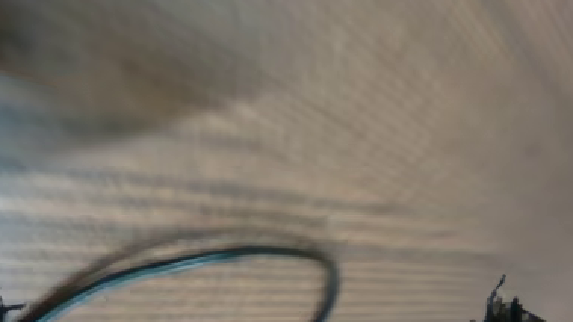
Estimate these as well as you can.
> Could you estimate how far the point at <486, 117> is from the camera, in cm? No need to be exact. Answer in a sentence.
It's about 23cm away.
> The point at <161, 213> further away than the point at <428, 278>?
no
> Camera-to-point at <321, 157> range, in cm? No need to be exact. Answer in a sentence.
It's 19cm away.
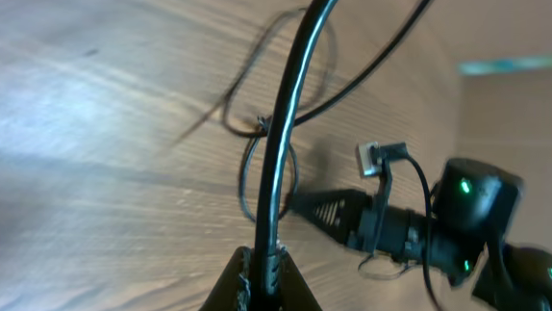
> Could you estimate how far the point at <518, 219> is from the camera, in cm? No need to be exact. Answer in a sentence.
It's about 83cm away.
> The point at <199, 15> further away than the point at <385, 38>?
no
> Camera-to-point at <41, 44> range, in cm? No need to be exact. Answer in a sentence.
It's 20cm away.
